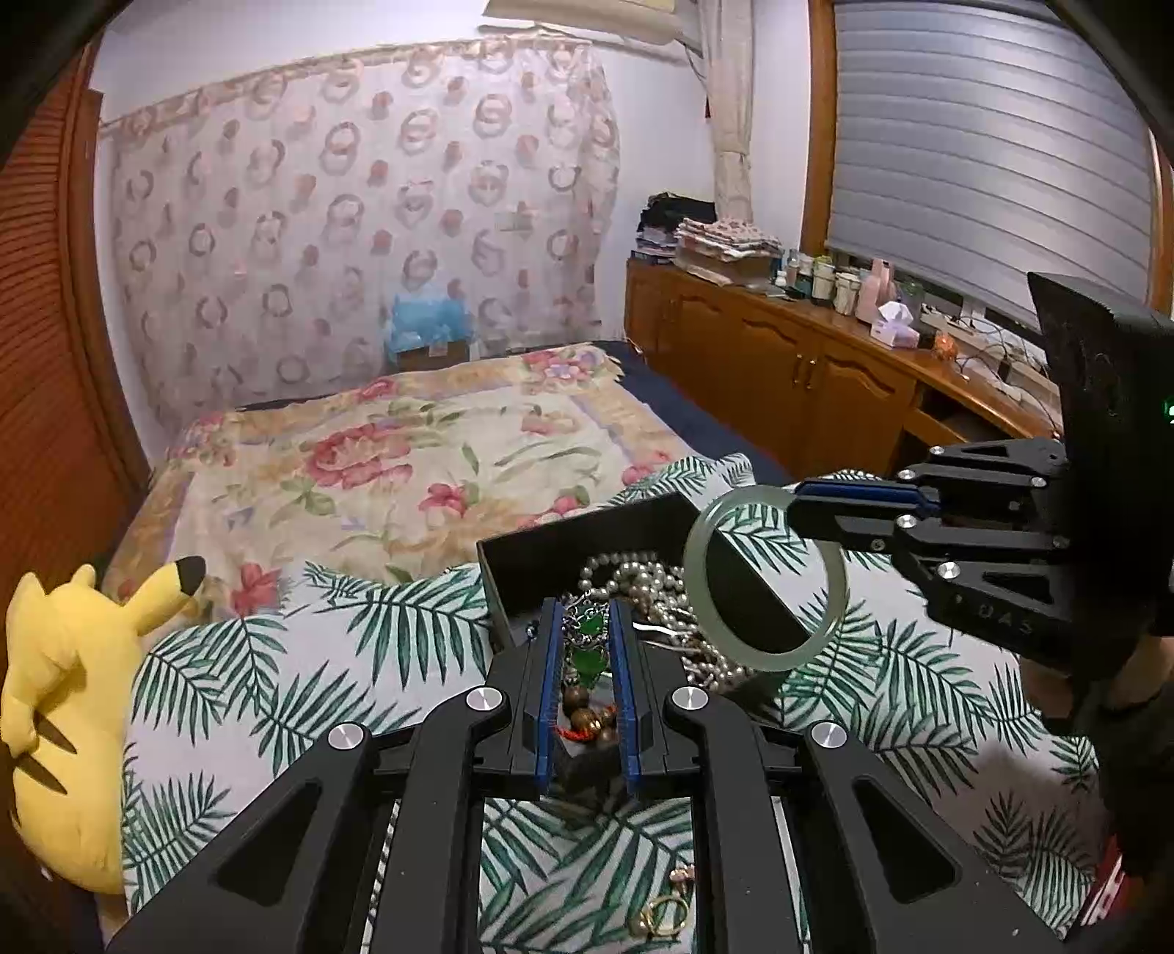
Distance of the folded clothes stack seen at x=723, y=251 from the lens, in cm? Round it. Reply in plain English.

Its depth is about 144 centimetres.

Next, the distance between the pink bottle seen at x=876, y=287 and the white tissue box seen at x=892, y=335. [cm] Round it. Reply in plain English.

That's roughly 25 centimetres.

